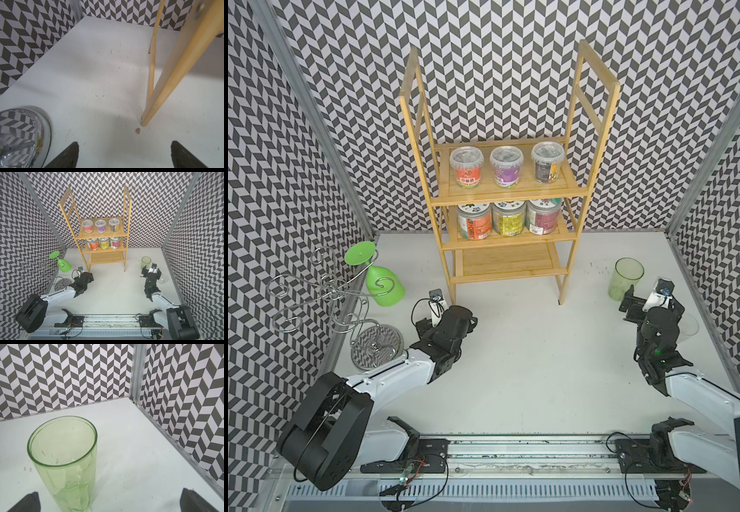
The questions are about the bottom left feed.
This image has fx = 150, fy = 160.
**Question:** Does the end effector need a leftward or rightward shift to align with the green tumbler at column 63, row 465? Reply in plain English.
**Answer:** To bring the tool in line with the green tumbler at column 63, row 465, nudge it left.

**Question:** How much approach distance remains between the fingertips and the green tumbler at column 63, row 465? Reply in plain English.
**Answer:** In the pointing direction, the distance still to close between the jaws and the green tumbler at column 63, row 465 is 0.046 metres.

